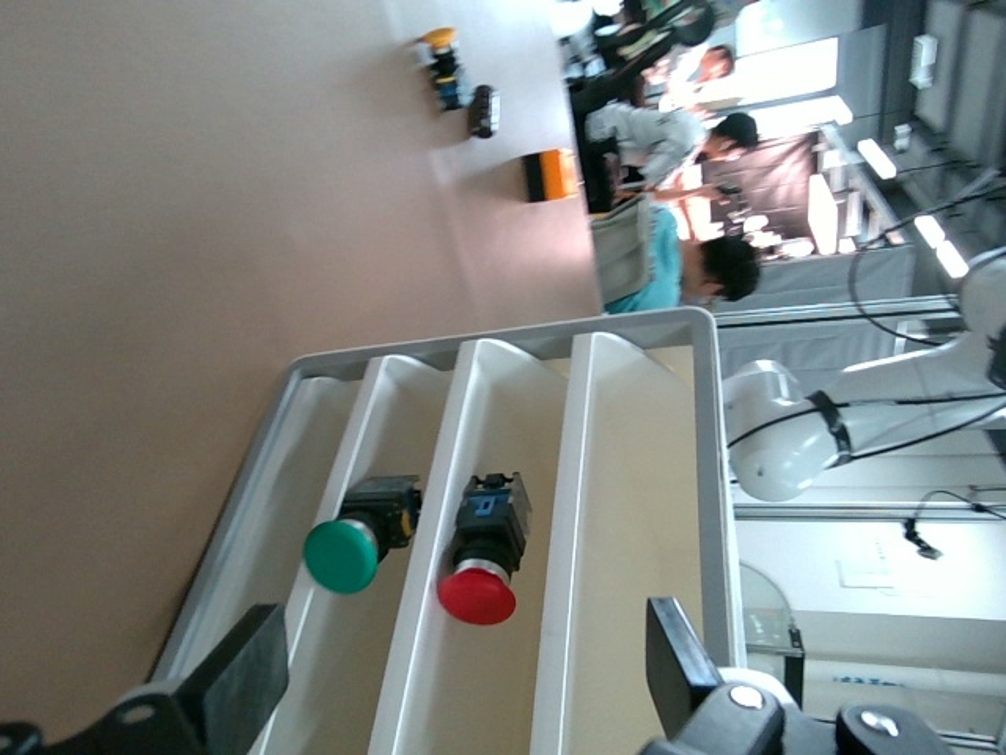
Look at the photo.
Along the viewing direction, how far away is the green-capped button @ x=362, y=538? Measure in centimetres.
29.2 centimetres

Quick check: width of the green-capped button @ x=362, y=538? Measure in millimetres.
38 millimetres

